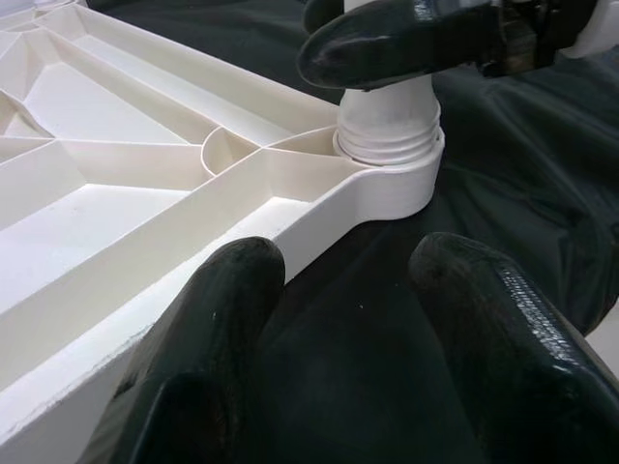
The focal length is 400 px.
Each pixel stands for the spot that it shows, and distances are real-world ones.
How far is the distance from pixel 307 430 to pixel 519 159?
17.3 centimetres

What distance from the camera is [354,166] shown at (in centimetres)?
16.4

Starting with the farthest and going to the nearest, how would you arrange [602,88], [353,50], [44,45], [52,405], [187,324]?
[44,45]
[602,88]
[353,50]
[52,405]
[187,324]

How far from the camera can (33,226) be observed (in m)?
0.195

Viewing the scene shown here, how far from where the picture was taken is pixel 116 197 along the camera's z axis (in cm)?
20.1

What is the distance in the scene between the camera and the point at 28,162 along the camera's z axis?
0.186 meters

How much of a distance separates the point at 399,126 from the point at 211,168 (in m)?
0.088

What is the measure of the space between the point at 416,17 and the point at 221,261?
92mm

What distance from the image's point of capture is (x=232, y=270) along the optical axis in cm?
7.7

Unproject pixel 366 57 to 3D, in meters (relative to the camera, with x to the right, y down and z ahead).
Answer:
(0.017, -0.054, 0.124)

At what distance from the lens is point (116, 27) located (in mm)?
329

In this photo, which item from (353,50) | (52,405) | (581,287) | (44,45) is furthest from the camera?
(44,45)

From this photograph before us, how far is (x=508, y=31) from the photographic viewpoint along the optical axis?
0.413ft

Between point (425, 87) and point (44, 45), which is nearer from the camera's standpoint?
point (425, 87)

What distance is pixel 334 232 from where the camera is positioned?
16.8cm

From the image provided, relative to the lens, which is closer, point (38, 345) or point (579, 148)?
point (38, 345)

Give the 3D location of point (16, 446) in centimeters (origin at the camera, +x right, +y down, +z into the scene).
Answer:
(-6.5, 4.8, 8.6)

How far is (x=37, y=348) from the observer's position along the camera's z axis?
0.131 metres

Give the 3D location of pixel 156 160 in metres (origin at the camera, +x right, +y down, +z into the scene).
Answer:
(-0.075, -0.033, 0.188)

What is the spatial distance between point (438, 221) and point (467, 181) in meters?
0.034

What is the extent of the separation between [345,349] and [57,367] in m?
0.101

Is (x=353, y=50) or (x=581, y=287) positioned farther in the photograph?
(x=581, y=287)

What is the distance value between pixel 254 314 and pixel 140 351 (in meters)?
0.025
